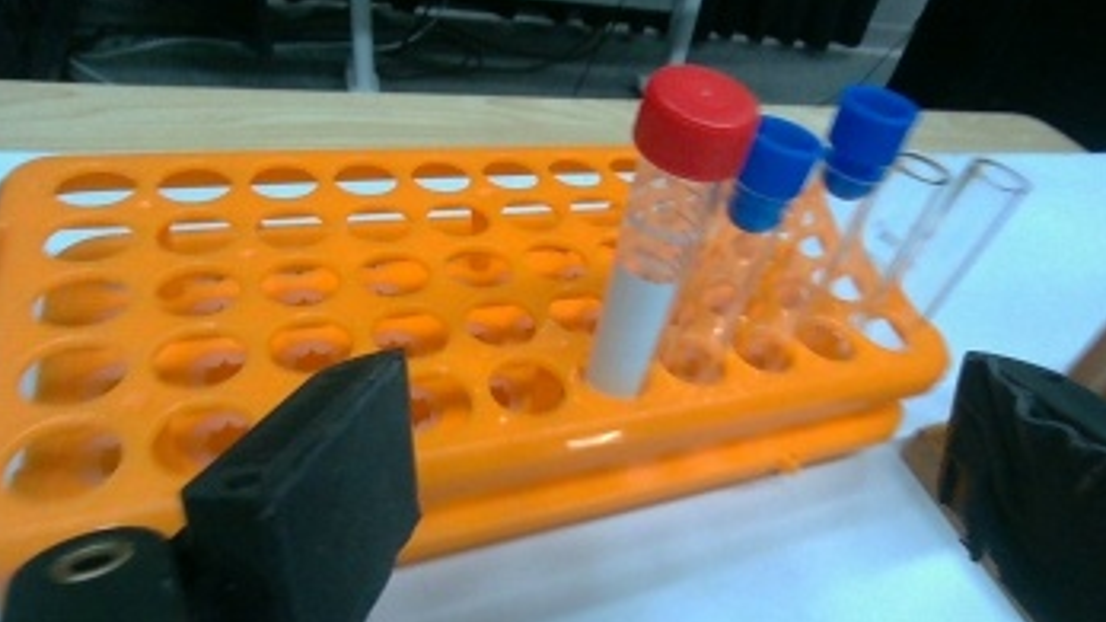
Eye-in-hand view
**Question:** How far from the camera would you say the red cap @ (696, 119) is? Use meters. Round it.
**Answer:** roughly 0.11 m

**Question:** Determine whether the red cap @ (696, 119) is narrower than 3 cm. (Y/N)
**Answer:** Y

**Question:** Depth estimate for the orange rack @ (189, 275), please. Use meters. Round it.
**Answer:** roughly 0.17 m

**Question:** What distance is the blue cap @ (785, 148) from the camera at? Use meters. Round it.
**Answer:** roughly 0.13 m

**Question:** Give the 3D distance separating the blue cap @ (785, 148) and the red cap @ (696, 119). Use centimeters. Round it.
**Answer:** roughly 3 cm

